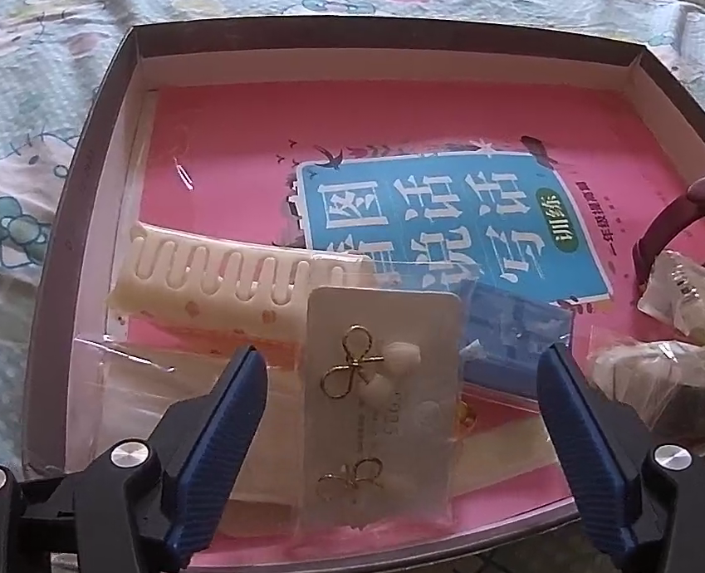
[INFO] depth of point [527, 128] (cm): 25.0
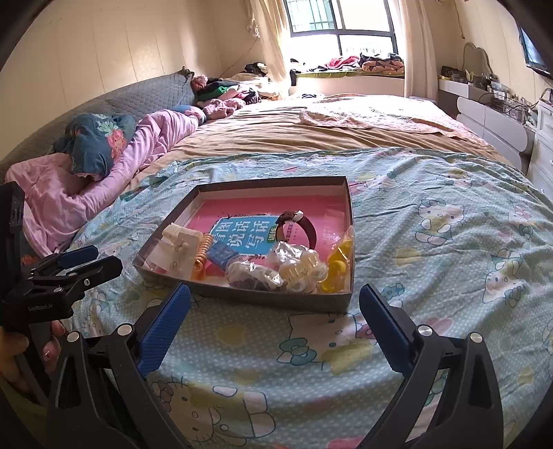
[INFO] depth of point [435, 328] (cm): 15.1
